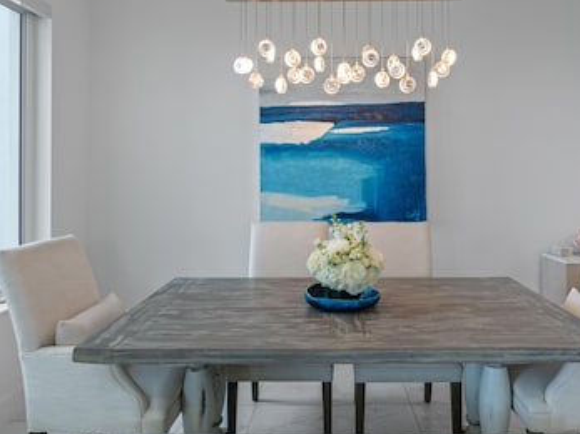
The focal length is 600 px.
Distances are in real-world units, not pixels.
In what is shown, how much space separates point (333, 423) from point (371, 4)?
2649mm

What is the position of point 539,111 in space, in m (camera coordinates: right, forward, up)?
(1.72, 3.99, 0.73)

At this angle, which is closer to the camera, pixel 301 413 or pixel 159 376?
pixel 159 376

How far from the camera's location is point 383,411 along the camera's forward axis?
3.18m

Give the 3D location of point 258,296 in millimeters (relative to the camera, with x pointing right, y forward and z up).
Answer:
(-129, 2580, -330)

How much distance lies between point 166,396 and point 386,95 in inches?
100

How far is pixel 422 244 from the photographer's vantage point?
323cm

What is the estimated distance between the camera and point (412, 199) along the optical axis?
158 inches

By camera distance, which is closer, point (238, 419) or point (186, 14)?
point (238, 419)

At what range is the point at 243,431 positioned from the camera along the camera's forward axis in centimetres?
300

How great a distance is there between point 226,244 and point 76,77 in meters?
1.47

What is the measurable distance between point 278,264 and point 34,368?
1.40m

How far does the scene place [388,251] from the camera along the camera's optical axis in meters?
3.25

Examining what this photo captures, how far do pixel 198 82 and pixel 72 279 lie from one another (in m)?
2.00

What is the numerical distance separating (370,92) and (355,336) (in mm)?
2388

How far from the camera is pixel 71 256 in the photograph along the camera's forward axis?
8.41ft

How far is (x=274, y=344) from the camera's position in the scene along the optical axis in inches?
73.1

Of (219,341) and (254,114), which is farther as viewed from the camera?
(254,114)

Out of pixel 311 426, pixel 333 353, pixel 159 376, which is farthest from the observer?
pixel 311 426

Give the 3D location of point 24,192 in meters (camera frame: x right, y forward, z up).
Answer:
(-1.52, 3.57, 0.15)

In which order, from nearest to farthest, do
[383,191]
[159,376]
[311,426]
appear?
[159,376]
[311,426]
[383,191]

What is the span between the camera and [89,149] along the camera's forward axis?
4186 mm

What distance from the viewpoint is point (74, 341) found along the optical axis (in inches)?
86.4
